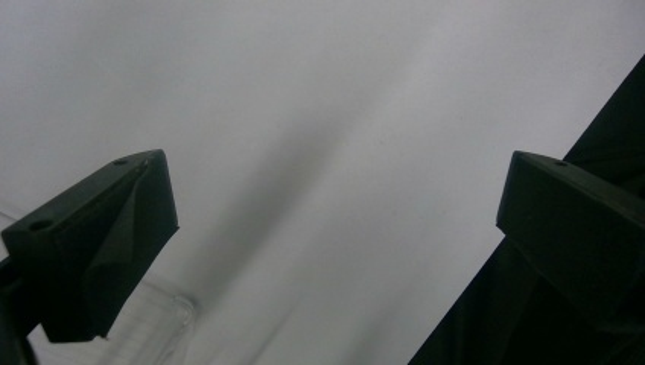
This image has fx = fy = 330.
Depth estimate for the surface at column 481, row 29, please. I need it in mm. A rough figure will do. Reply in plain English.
Roughly 167 mm.

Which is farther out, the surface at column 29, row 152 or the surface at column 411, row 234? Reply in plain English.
The surface at column 411, row 234, it's more distant.

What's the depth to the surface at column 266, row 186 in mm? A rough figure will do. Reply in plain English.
The surface at column 266, row 186 sits about 158 mm away.

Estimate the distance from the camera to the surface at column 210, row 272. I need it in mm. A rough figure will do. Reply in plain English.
The camera is 161 mm from the surface at column 210, row 272.

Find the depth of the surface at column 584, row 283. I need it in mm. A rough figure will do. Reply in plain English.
The surface at column 584, row 283 sits about 71 mm away.

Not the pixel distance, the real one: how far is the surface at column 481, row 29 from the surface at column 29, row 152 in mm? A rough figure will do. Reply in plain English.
213 mm or so.

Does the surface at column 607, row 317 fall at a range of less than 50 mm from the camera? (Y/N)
N

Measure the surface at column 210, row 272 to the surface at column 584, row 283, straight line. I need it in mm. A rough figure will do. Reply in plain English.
Estimated: 145 mm.

